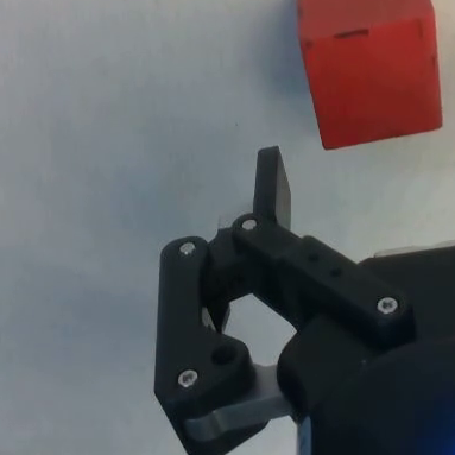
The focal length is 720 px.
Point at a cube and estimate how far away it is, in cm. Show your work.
Location: (365, 20)
Edge pixels: (305, 66), (436, 42)
Apparent span = √((436 - 305)² + (66 - 42)²) = 133 px
True span ≈ 4.8 cm
Depth = focal length × true span / apparent span = 720 × 4.8 / 133 = 26.0 cm
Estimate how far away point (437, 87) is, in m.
0.273
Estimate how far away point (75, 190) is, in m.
0.363
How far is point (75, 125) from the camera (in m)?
0.338
